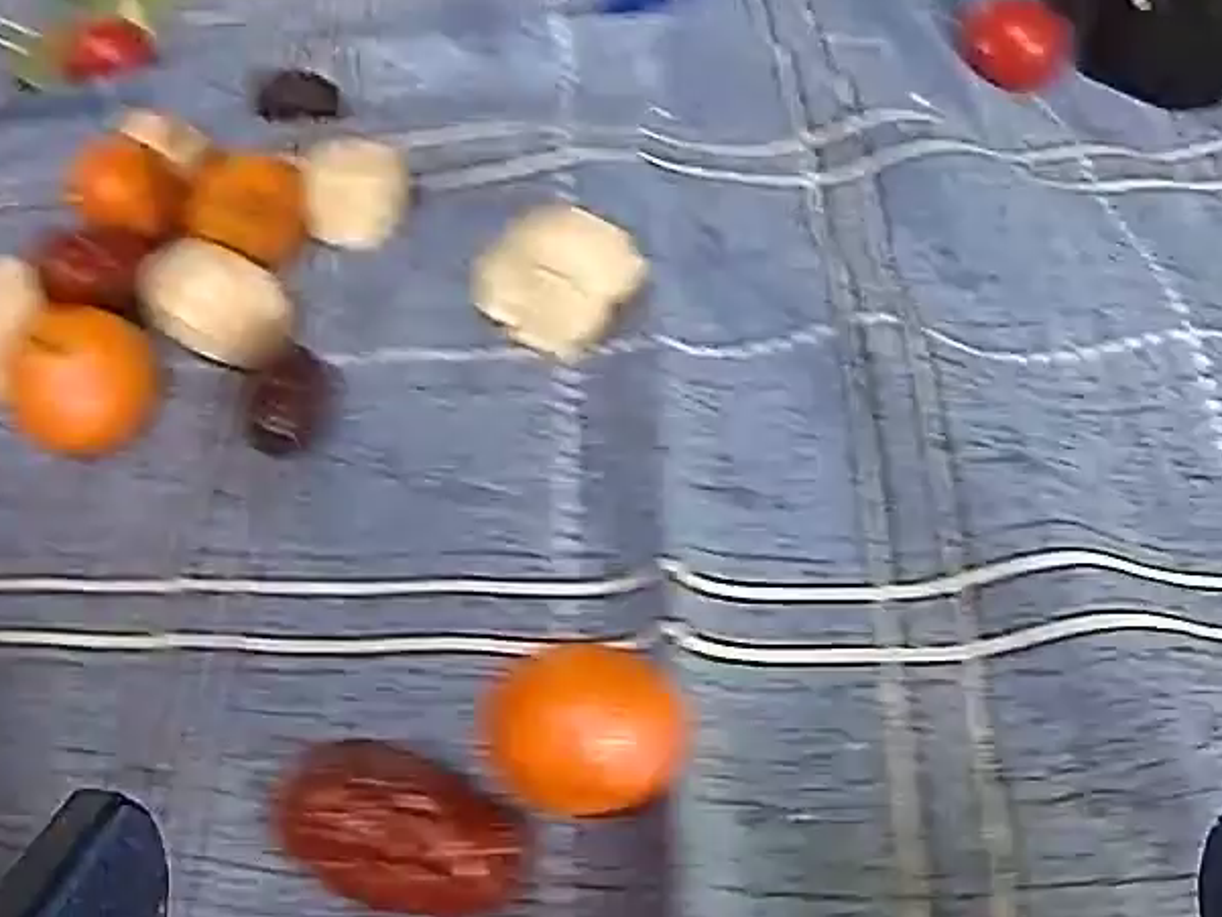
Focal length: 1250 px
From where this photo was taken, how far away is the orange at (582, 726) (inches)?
7.9in

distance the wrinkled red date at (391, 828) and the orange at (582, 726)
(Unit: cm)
3.6cm

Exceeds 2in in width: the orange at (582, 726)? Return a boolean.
False

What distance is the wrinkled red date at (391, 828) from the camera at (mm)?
196mm

